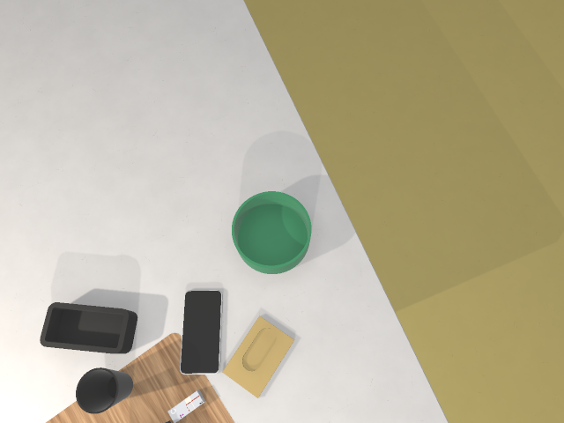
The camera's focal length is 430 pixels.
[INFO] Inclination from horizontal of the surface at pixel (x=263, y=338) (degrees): 0
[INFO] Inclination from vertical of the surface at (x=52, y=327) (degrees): 1
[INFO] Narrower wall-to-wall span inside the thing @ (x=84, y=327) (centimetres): 6.0
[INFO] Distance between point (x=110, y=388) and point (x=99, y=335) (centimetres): 9.7
